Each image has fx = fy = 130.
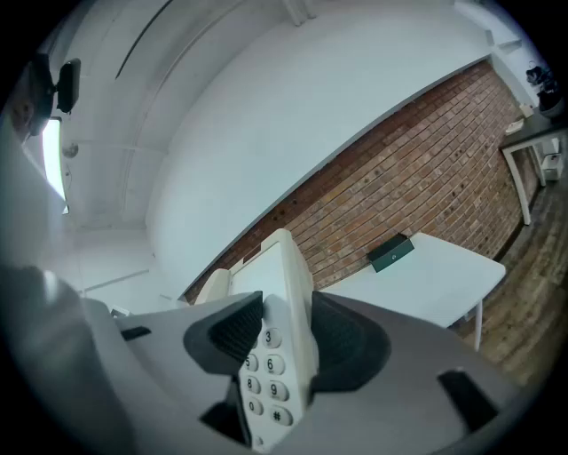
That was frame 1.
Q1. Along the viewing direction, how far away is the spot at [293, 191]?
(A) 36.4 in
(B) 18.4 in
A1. (A) 36.4 in

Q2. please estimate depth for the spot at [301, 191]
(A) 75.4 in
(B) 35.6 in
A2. (B) 35.6 in

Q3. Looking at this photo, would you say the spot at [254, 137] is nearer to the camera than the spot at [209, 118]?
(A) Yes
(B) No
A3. (A) Yes

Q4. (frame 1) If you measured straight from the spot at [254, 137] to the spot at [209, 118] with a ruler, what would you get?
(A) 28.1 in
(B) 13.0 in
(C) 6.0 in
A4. (A) 28.1 in

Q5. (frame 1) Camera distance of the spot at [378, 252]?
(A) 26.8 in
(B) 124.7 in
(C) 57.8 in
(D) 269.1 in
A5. (A) 26.8 in

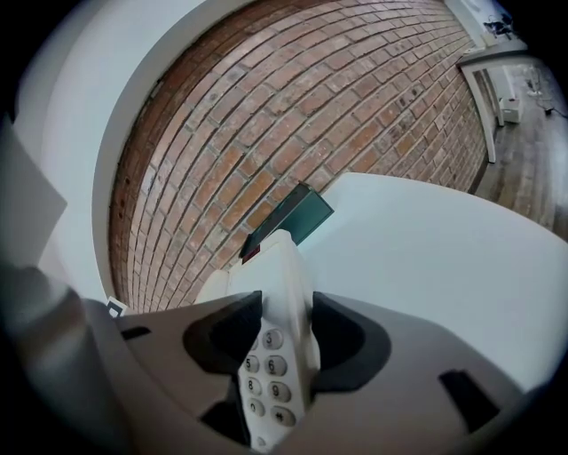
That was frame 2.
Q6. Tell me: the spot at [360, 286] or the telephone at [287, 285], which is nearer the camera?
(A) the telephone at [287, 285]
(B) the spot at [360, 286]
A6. (A) the telephone at [287, 285]

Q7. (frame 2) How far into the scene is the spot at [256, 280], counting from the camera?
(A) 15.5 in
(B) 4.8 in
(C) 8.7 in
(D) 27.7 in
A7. (B) 4.8 in

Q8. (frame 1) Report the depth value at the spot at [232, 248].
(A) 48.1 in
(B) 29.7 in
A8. (A) 48.1 in

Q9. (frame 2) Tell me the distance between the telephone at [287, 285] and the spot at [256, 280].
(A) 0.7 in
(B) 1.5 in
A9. (B) 1.5 in

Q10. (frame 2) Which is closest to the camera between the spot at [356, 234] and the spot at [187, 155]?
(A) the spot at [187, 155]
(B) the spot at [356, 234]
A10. (B) the spot at [356, 234]

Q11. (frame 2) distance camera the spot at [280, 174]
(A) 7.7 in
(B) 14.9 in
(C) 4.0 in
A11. (B) 14.9 in

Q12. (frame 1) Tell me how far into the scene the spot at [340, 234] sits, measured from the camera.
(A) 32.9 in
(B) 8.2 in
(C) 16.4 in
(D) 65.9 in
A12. (A) 32.9 in

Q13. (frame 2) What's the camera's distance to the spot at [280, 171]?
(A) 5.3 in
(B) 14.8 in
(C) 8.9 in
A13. (B) 14.8 in

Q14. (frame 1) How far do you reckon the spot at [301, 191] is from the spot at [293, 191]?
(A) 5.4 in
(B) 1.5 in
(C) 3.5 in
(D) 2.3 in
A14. (D) 2.3 in

